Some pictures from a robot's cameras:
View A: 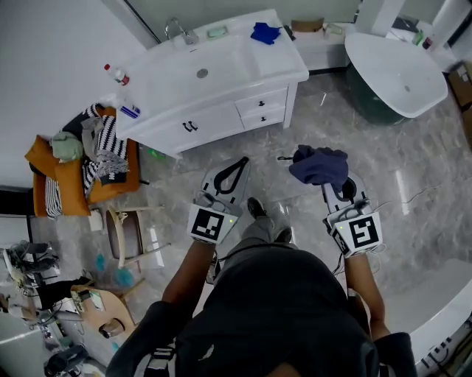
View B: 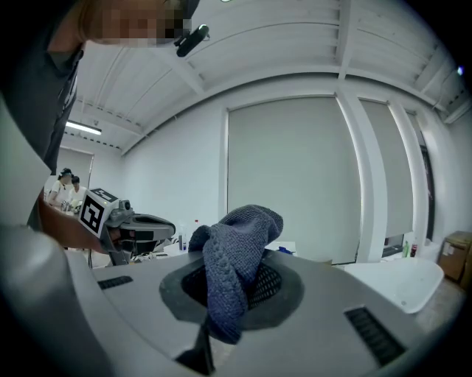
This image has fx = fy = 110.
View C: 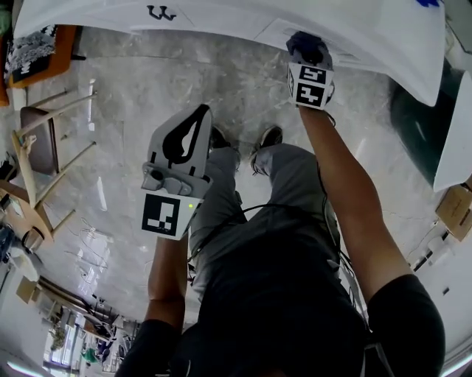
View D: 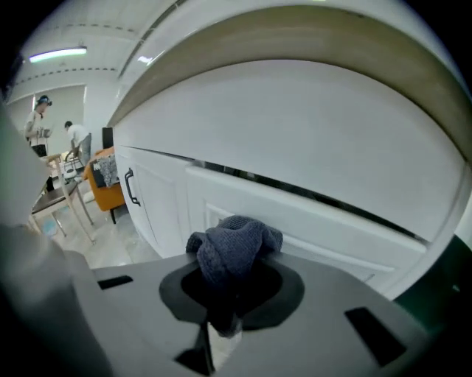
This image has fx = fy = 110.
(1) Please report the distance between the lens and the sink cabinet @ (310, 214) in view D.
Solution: ~0.07 m
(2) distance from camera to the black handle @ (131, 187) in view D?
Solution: ~0.29 m
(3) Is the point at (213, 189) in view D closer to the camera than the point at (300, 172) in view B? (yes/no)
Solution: Yes
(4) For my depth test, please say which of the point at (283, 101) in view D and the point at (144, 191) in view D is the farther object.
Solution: The point at (144, 191) in view D
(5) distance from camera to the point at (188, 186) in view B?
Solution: ~1.46 m
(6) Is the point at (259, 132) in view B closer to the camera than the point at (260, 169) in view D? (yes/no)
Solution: No
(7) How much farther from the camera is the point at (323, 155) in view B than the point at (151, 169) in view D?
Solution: 0.81 m
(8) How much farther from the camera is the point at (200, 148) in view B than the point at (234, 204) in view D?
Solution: 1.33 m
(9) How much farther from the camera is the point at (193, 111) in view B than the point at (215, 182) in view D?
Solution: 1.45 m
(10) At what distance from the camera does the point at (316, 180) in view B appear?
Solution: ~1.02 m
